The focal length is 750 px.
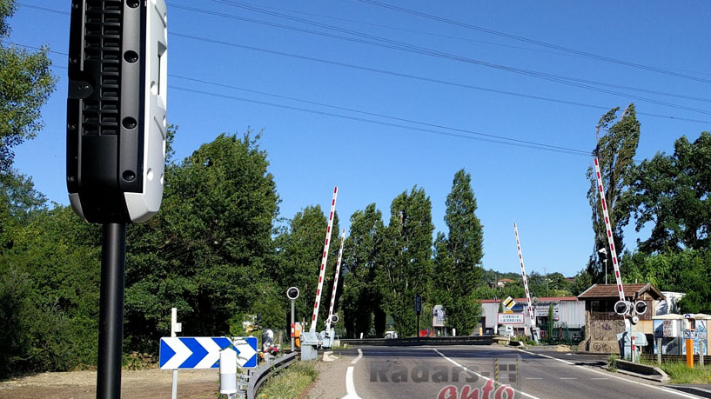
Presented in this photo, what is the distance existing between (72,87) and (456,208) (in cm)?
7295

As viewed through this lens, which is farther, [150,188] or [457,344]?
[457,344]

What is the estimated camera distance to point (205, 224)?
28164 mm

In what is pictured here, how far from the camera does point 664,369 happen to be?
23971 mm

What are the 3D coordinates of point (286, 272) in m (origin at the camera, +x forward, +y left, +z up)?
(32.72, 3.00, -3.18)

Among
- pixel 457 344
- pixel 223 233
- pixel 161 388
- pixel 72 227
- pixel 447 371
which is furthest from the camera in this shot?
pixel 457 344

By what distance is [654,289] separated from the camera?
148ft

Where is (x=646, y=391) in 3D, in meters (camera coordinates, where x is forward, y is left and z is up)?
(19.22, -7.27, -4.81)

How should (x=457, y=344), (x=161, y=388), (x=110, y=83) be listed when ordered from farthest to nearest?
(x=457, y=344) > (x=161, y=388) > (x=110, y=83)

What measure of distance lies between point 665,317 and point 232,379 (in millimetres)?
30785

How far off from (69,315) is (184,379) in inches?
312

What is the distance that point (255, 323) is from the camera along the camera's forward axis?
32.8m

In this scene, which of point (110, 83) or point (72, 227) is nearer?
point (110, 83)

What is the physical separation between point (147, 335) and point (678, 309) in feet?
116

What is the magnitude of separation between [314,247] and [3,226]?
149 feet

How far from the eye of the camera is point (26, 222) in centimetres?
6039

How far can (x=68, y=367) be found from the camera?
25719 millimetres

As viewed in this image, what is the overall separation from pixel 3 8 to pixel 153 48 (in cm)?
2079

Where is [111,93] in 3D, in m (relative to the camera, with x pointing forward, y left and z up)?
(2.34, 0.77, 0.33)

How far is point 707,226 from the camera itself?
225 feet

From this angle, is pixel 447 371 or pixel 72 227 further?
pixel 72 227

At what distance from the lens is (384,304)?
67670mm

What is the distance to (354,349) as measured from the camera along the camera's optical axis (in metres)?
42.9
